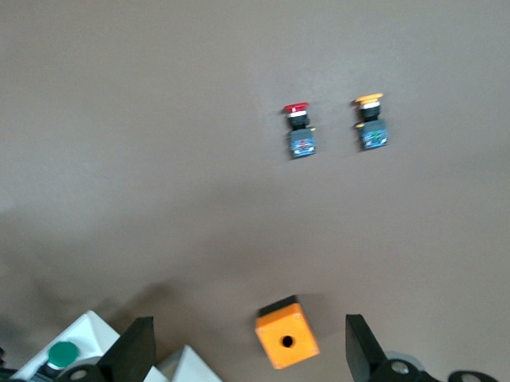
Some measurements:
Q1. Which side of the gripper jaws is the orange box @ (284, 334) on in the image, right or left?
[a] right
[b] left
A1. [a] right

Q2. Seen from the wrist camera, is moving the orange box @ (284, 334) toward the green button a move to the right or to the left?
[a] left
[b] right
A2. [a] left

